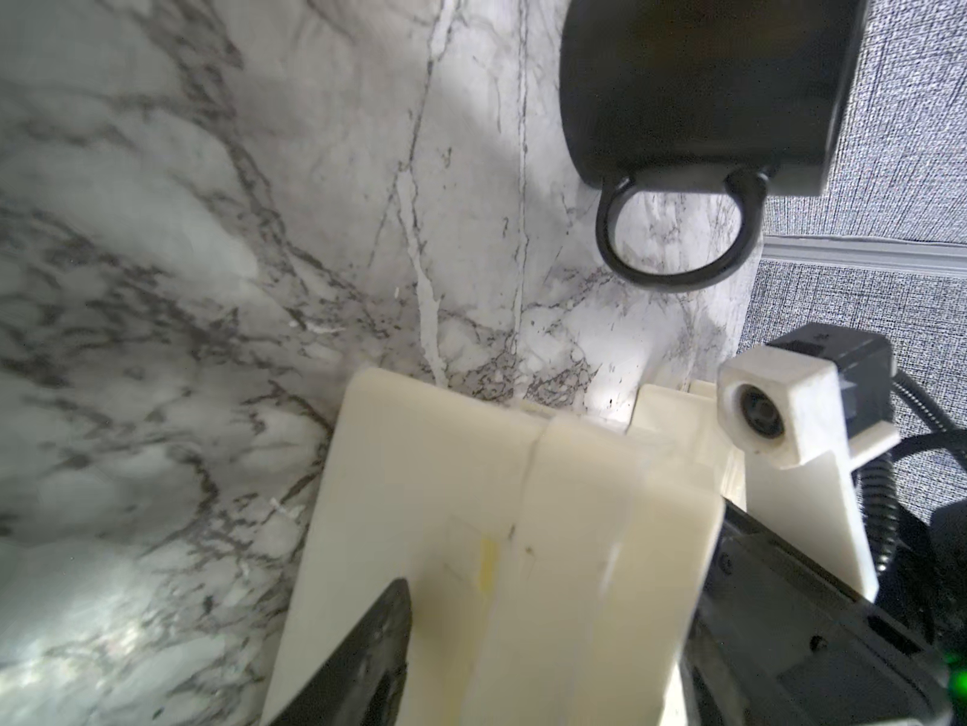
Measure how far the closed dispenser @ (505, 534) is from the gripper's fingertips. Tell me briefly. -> Distance from the fingertips to the closed dispenser @ (505, 534): 0.022 m.
